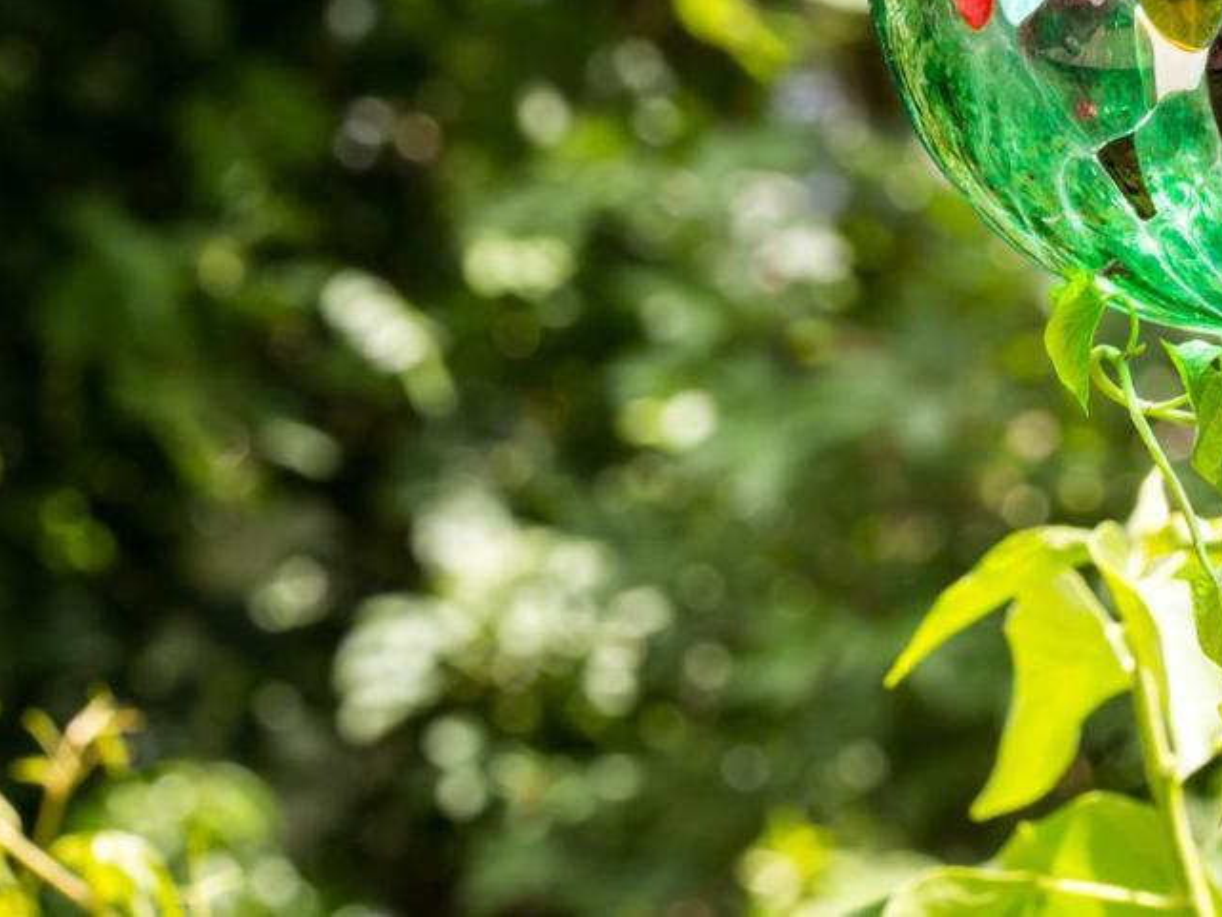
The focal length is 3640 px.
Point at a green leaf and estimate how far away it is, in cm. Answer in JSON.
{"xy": [1049, 689], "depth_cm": 61.3}
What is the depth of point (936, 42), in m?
0.524
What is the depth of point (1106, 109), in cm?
50.6
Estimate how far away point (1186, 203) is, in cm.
50.9
